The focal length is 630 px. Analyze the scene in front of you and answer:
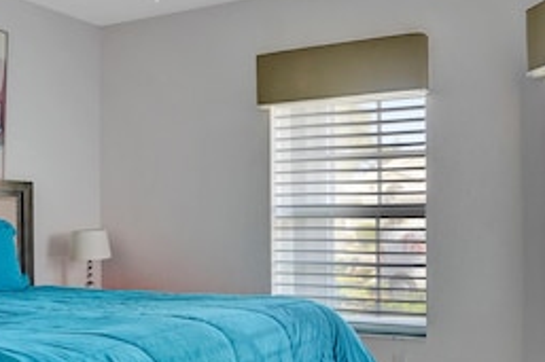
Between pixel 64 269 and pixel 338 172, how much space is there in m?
2.08

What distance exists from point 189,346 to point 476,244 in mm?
1871

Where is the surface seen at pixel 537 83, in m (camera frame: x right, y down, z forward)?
(1.35, -0.50, 3.06)

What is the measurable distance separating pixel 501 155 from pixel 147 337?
2117 mm

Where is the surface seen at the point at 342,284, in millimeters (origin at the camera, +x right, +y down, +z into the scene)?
(441, 637, 3795)

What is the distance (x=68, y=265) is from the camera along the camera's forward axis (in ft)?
15.2

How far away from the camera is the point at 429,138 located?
3493 millimetres

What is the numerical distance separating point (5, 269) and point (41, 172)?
97 centimetres

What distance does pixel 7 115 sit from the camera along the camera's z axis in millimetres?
4351

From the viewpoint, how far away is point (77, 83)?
4810 millimetres

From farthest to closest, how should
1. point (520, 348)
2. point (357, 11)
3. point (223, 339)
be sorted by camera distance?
point (357, 11)
point (520, 348)
point (223, 339)

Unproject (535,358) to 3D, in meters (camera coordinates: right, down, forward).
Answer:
(1.36, 0.92, 3.04)

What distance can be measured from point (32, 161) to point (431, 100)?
2659mm

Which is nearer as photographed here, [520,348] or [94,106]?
[520,348]

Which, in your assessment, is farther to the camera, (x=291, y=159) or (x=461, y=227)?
(x=291, y=159)

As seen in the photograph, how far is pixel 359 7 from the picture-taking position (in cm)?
379

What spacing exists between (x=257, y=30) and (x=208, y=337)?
8.35ft

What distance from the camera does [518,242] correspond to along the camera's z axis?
315 centimetres

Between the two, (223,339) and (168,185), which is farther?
(168,185)

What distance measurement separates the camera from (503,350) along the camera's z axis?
3195mm

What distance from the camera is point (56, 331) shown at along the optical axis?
2197mm

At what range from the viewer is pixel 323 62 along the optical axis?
3.79 meters

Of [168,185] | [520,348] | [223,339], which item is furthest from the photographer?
[168,185]
